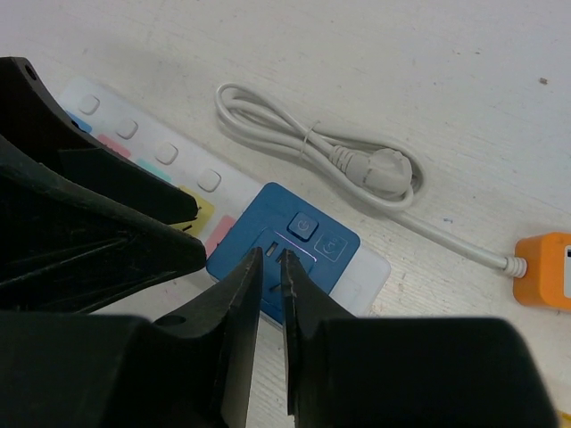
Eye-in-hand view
Prompt: Seen from the camera, which is farther off, point 23,76 or point 264,157?
Response: point 264,157

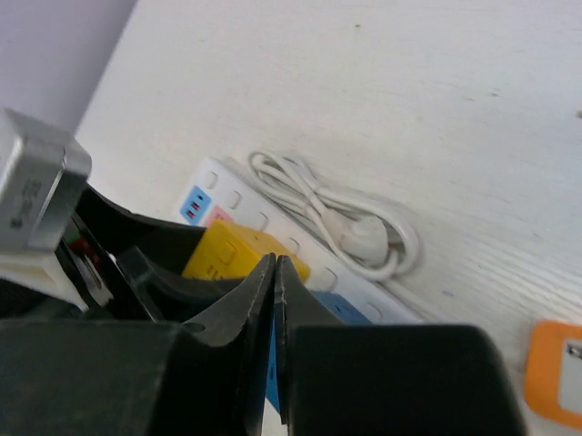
Prompt: Seen from the camera, which is farther off, point 379,239 or point 126,148?
Response: point 126,148

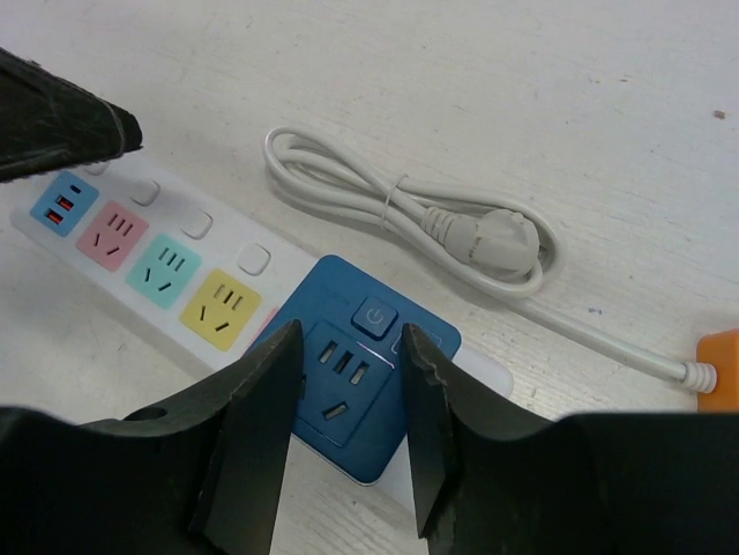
Prompt: Seen from the camera, which is farther off, point 453,209 or point 291,308?
Response: point 453,209

